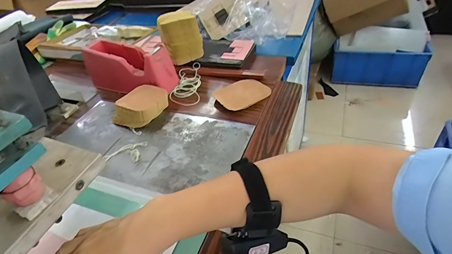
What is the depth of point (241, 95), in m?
0.53
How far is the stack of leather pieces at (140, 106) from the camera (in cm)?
53.8
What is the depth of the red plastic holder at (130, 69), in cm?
60.4
